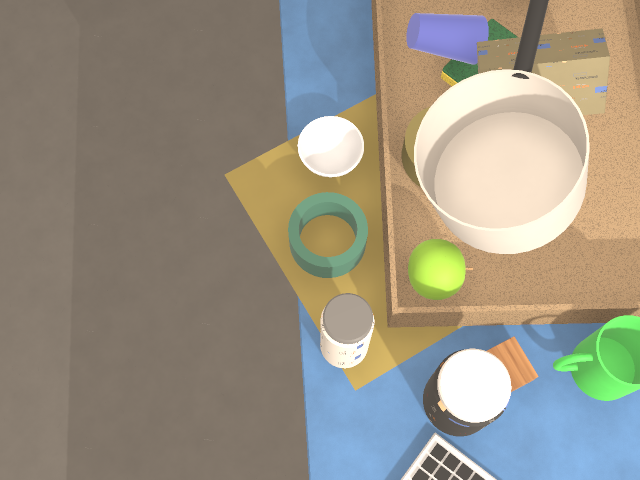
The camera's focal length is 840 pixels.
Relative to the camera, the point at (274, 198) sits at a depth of 1.156 meters.
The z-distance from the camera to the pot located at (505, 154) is 1.088 meters.
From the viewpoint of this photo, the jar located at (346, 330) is 0.942 meters away.
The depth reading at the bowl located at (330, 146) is 1.178 meters.
